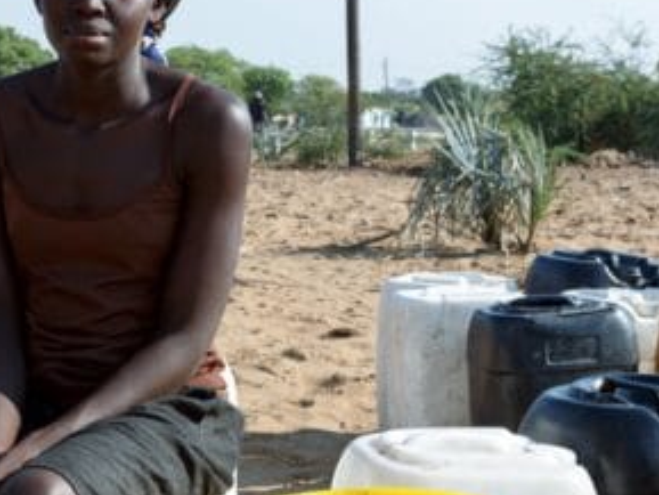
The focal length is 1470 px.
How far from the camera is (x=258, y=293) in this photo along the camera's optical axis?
767 cm

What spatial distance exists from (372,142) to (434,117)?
35.0 ft

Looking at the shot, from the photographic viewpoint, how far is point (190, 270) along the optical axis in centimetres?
234

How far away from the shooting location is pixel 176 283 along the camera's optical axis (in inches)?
92.3

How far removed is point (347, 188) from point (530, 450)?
12768 millimetres

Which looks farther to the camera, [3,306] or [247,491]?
[247,491]

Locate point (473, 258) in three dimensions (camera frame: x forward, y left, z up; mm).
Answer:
(9067, -859, -70)

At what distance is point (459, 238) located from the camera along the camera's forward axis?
9.88 meters

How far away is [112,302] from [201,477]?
0.36 metres

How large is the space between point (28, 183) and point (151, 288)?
0.89ft

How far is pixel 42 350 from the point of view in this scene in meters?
2.42

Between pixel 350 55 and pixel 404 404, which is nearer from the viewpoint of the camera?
pixel 404 404

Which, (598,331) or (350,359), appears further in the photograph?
(350,359)

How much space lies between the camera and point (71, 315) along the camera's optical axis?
2.40 m

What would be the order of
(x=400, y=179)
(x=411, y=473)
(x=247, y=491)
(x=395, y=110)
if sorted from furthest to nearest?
(x=395, y=110) → (x=400, y=179) → (x=247, y=491) → (x=411, y=473)

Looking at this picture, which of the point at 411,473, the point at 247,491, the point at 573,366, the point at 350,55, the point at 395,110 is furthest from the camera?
the point at 395,110

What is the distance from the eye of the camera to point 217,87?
8.02 ft

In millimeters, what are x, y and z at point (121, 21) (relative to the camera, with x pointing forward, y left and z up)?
(2344, 332, 362)

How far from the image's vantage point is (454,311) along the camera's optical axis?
394cm

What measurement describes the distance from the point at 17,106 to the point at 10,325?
1.24ft

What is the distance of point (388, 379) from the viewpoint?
4133 millimetres

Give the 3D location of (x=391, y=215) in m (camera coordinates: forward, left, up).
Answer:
(11.86, -0.48, 0.25)

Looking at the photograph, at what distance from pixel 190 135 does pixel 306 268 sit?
642cm
